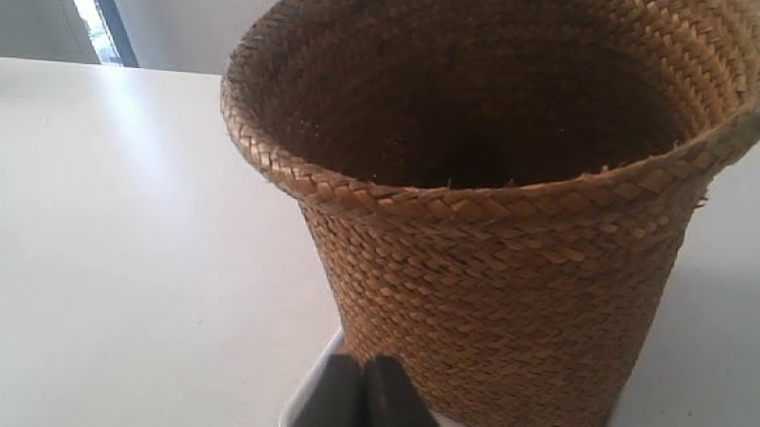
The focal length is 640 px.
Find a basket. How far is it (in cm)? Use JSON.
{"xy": [499, 198], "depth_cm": 21.5}
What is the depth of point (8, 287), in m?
0.574
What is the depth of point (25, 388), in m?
0.482
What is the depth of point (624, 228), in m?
0.247
